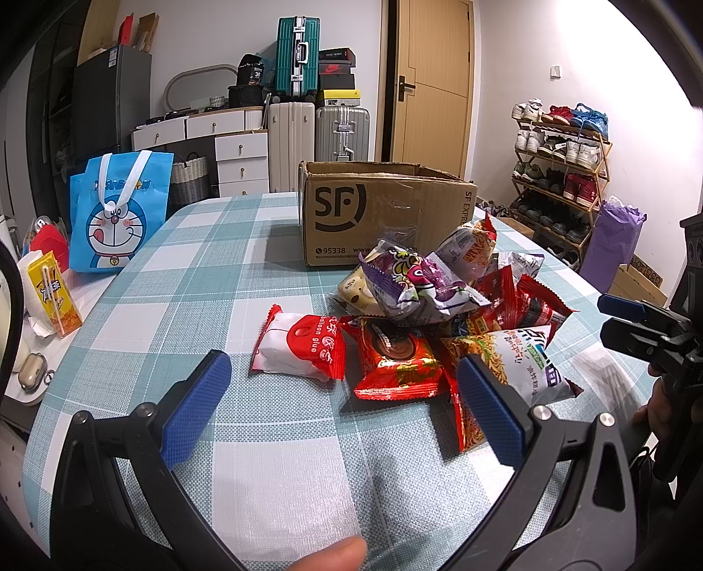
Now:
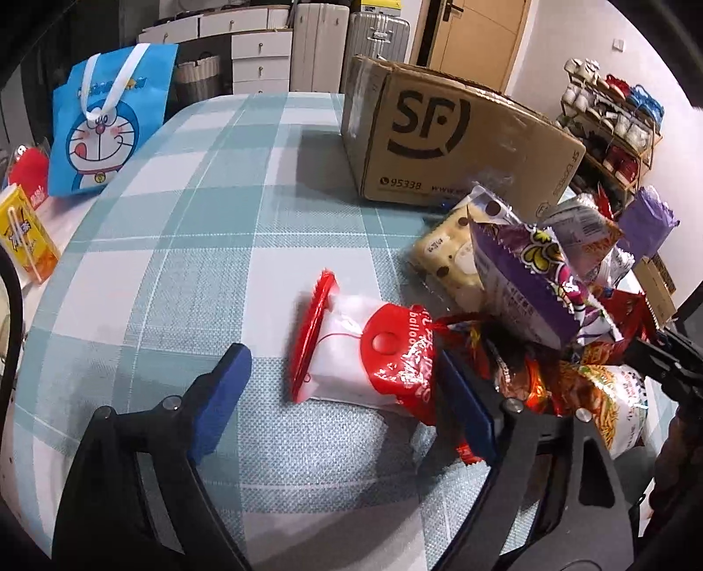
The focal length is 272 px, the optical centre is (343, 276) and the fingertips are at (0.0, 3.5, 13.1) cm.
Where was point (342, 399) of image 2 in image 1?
[284, 371]
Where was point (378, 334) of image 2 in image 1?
[299, 328]
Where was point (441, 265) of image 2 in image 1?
[354, 295]
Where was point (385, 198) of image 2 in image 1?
[323, 263]
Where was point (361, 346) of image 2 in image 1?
[288, 334]
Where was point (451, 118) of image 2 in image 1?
[353, 198]
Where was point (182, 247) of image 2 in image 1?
[189, 300]
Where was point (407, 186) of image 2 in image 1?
[335, 252]
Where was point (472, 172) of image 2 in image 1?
[381, 232]
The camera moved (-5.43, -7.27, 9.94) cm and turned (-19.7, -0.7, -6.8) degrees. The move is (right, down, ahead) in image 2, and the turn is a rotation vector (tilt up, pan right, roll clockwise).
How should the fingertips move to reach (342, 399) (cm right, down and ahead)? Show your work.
Same point in image 1: (284, 371)
Lens distortion: small
Corrected for the turn = (284, 371) rotated by (19.7, 0.7, 6.8) degrees = (286, 267)
Shift in y = 267 − 399 = -132 px
Pixels from centre = 267 − 276 = -9 px
Depth = (focal length × move down − pixels from centre × move ahead) / shift = (272 × (-7.27) − (-9) × 9.94) / (-132) = (-1977.44 − (-89.46)) / (-132) = -1887.98 / (-132) = 14.3 cm
Right of the camera ≈ 0.0 cm
Down from the camera ≈ 7.0 cm
From the fingertips = (right, down, depth) − fingertips = (0.0, 7.0, 14.3) − (0.0, 3.5, 13.1) = (0.0, 3.5, 1.2) cm
Would the fingertips close on that exact spot? no
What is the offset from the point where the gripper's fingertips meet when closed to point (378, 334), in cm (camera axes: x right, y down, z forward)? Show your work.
Same point in image 1: (299, 328)
Lens distortion: small
Corrected for the turn = (299, 328) rotated by (19.7, 0.7, 6.8) degrees = (302, 228)
Shift in y = 228 − 334 = -106 px
Pixels from centre = 228 − 276 = -48 px
Depth = (focal length × move down − pixels from centre × move ahead) / shift = (272 × (-7.27) − (-48) × 9.94) / (-106) = (-1977.44 − (-477.12)) / (-106) = -1500.32 / (-106) = 14.2 cm
Right of the camera = (x − centre x) × depth / focal length = (378 − 343) × 14.2 / 272 = 1.8 cm
Down from the camera = (y − centre y) × depth / focal length = (334 − 276) × 14.2 / 272 = 3.0 cm
From the fingertips = (right, down, depth) − fingertips = (1.8, 3.0, 14.2) − (0.0, 3.5, 13.1) = (1.8, -0.5, 1.1) cm
Would the fingertips close on that exact spot? maybe
